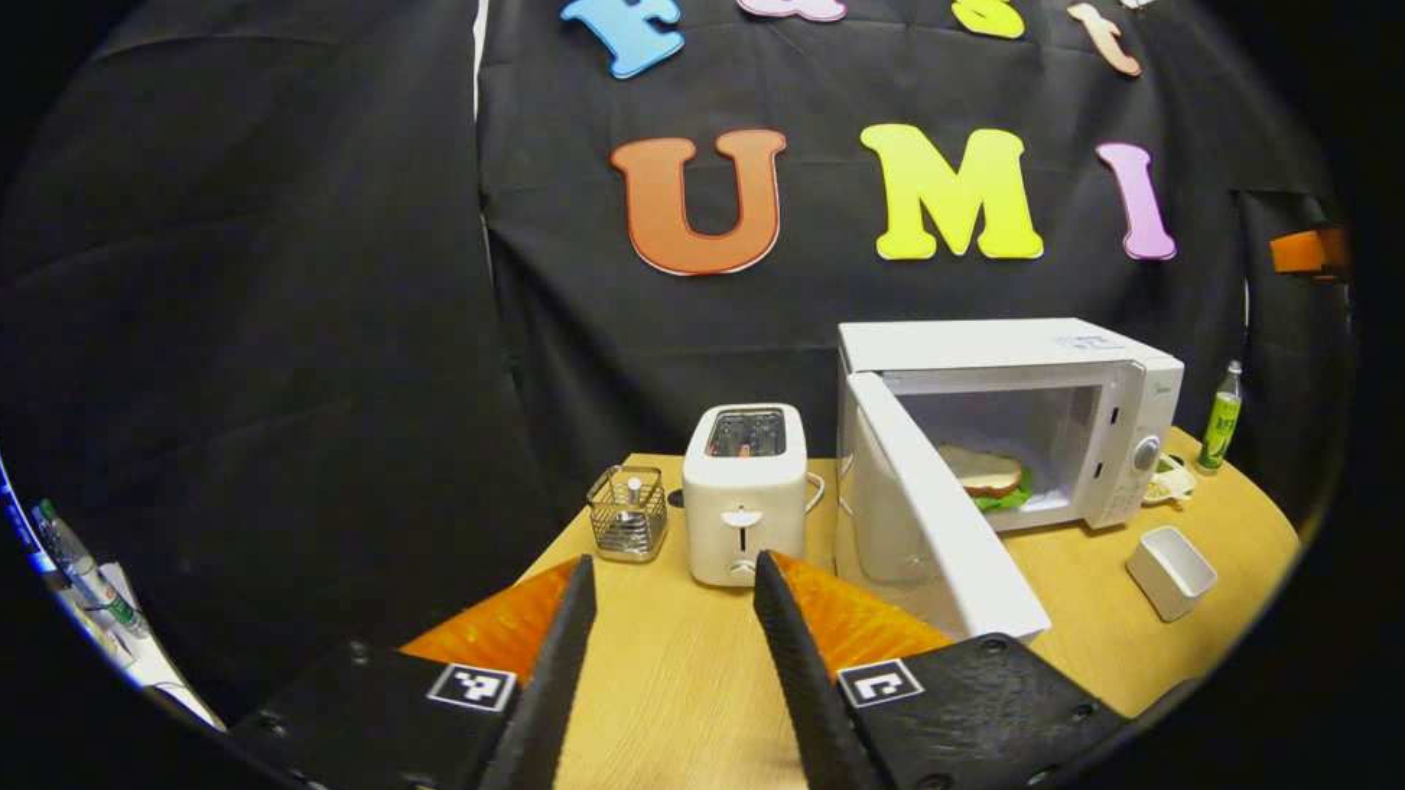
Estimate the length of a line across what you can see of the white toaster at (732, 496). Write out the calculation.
Actual size ~ 11.0 cm
Edges: (683, 498), (807, 493)
Size in the image = sqrt((807 - 683)**2 + (498 - 493)**2) = 124 px
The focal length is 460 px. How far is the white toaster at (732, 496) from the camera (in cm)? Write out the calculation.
Depth = focal length * actual size / size in the image = 460 * 11.0 / 124 = 40.8 cm
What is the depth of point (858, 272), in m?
0.715
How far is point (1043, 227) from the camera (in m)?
0.623
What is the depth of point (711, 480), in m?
0.386
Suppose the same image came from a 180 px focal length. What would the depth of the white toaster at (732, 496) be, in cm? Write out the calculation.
Depth = focal length * actual size / size in the image = 180 * 11.0 / 124 = 16.0 cm
